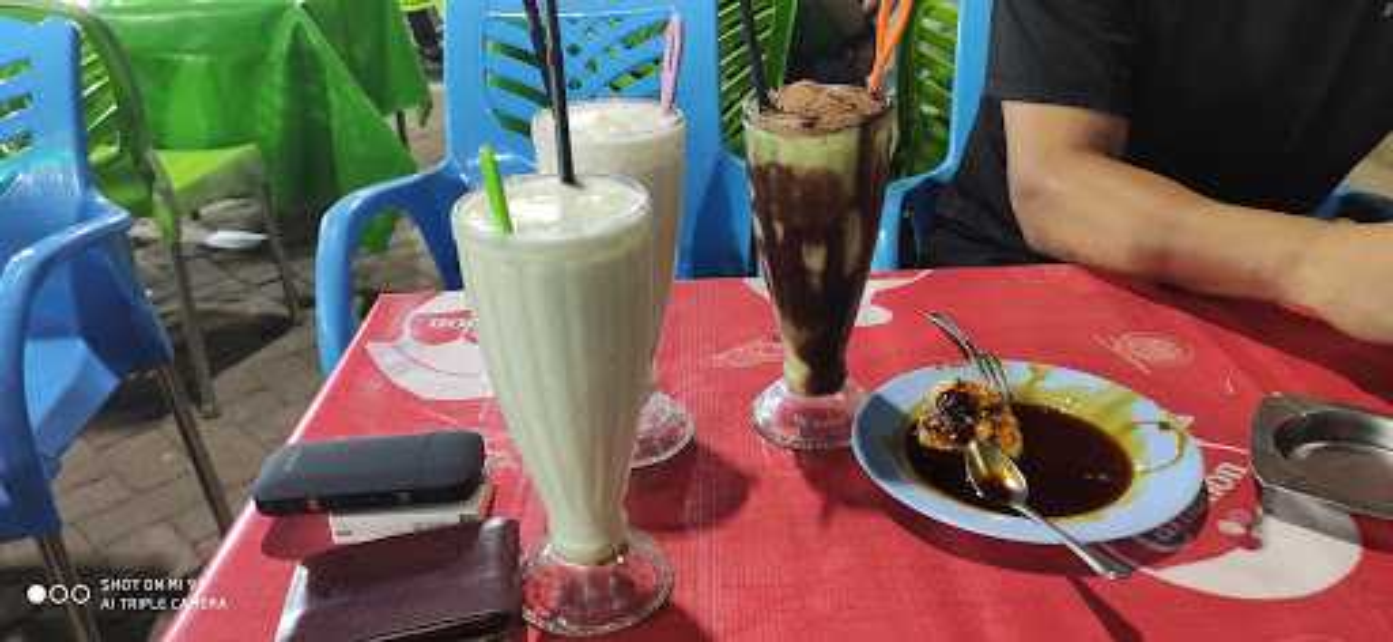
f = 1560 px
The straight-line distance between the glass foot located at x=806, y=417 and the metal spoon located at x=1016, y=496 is fifteen centimetres.
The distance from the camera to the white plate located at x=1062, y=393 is eighty-eight centimetres.
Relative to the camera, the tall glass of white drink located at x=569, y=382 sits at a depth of seventy-one centimetres.
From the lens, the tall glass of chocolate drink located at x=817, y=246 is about eighty-three centimetres away.
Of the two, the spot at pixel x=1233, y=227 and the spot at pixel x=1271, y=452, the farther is the spot at pixel x=1233, y=227.
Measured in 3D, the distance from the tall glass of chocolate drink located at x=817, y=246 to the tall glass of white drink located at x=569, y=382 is nineteen centimetres.
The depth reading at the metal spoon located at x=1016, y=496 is seventy-eight centimetres.
